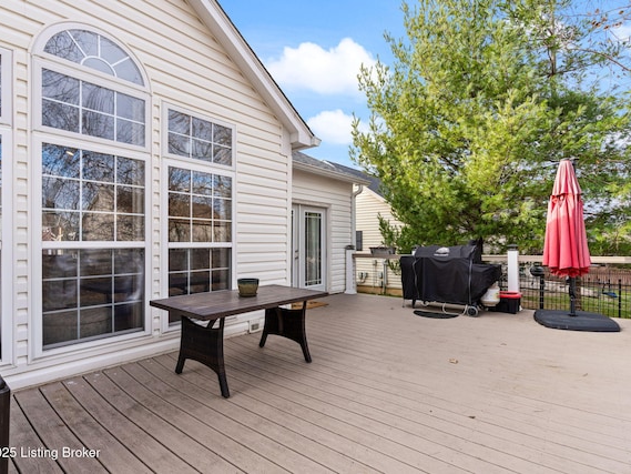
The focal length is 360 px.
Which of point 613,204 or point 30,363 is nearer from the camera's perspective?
point 30,363

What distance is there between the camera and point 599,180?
6.85 metres

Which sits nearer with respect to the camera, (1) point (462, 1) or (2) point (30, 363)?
(2) point (30, 363)

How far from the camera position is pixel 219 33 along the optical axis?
4.23 meters

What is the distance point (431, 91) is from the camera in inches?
277

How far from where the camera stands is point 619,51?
647 cm

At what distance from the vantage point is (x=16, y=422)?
2.41 meters

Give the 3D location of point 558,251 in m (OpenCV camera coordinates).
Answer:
(3.16, 0.19, 4.52)

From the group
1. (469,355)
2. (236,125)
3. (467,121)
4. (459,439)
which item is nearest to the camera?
(459,439)

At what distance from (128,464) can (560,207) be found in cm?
510

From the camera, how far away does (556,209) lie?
4522 millimetres

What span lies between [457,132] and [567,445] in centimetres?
586

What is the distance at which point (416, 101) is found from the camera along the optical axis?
727cm

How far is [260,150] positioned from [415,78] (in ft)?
14.6

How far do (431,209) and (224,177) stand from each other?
443 centimetres

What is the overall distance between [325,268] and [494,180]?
372 cm

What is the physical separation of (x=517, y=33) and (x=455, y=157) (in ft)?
8.60

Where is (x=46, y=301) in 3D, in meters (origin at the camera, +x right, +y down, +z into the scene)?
(-2.24, 0.54, 3.08)

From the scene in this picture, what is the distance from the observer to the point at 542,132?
22.3ft

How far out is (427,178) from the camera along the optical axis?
699cm

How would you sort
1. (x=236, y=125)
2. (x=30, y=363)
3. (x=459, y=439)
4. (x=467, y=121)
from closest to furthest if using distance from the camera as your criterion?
(x=459, y=439) < (x=30, y=363) < (x=236, y=125) < (x=467, y=121)

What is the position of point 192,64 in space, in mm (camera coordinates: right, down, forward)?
(-1380, -1935, 4095)

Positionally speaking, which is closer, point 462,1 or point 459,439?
point 459,439
